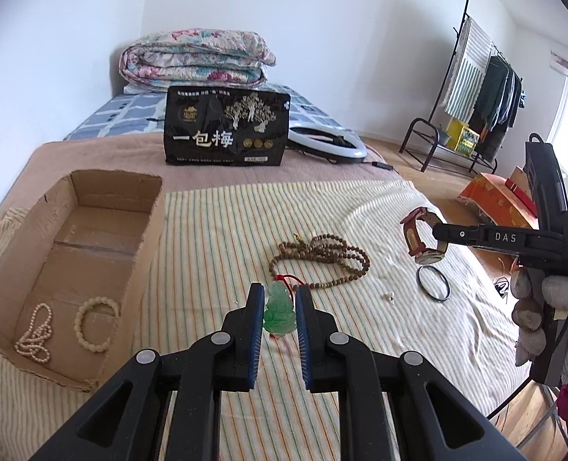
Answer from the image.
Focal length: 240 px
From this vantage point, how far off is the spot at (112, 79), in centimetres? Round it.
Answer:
Roughly 75 cm.
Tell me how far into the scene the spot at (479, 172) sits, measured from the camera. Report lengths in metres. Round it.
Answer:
Looks like 2.37 m.
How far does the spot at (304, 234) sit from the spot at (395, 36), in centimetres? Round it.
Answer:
Estimated: 203 cm.
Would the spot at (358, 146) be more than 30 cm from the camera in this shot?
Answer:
Yes
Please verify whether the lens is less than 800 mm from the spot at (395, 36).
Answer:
No
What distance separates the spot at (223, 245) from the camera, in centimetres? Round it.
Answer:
It's 30 cm away.
